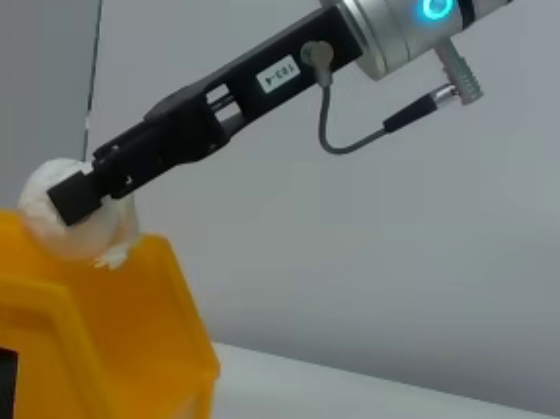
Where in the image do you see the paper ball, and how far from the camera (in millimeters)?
[69, 238], 533 millimeters

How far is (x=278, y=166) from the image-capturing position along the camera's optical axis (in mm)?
871

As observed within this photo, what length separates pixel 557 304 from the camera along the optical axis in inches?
33.19

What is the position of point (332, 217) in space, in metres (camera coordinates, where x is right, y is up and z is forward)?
(0.038, -0.006, 0.867)

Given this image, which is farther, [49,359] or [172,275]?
[172,275]

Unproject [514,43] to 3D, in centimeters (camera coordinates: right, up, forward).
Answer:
(15.7, 11.3, 83.1)

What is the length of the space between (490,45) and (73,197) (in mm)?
403

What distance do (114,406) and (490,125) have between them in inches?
17.94

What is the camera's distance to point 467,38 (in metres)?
0.837

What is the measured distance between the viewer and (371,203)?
0.861m

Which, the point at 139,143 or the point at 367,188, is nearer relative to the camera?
the point at 139,143

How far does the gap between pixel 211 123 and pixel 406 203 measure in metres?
0.355

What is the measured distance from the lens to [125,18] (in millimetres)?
882

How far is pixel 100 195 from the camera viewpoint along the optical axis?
20.79 inches

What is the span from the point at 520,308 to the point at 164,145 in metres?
0.400

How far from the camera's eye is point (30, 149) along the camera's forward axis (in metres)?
0.812

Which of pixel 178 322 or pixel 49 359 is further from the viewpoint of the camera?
pixel 178 322

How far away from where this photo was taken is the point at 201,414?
56.5cm
